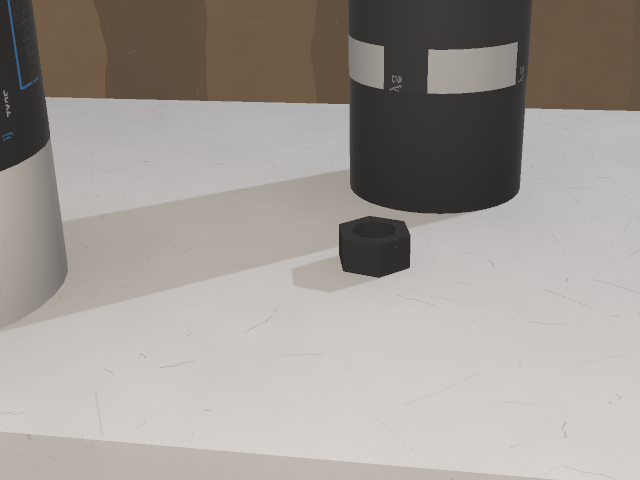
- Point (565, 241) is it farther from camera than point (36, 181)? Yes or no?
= Yes.
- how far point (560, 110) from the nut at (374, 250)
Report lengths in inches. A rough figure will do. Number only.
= 8
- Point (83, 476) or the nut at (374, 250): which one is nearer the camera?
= point (83, 476)
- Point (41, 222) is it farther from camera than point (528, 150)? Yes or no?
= No.
